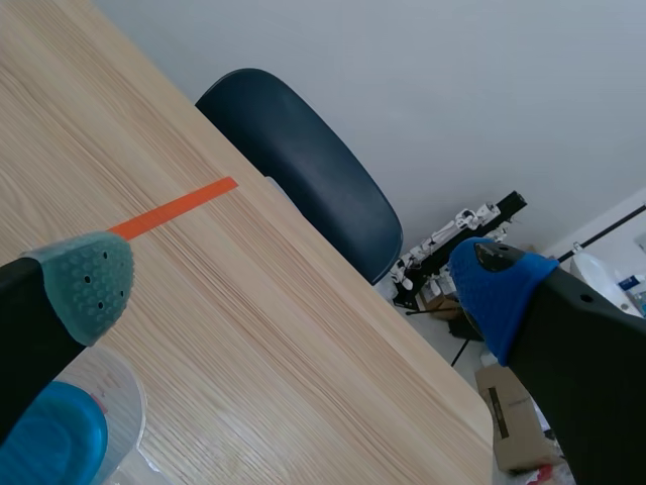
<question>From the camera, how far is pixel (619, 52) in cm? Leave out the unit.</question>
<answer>131.1</answer>
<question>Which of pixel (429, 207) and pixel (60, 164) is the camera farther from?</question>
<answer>pixel (429, 207)</answer>
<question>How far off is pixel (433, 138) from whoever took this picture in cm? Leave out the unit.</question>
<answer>144.1</answer>
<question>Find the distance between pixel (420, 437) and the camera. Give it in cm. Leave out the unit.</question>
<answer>48.6</answer>
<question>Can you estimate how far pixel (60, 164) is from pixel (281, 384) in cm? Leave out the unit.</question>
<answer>31.8</answer>
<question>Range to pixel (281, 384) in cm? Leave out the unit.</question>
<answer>40.8</answer>
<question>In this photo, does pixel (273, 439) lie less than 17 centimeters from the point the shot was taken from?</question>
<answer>no</answer>
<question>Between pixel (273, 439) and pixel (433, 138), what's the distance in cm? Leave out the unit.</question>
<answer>128.4</answer>
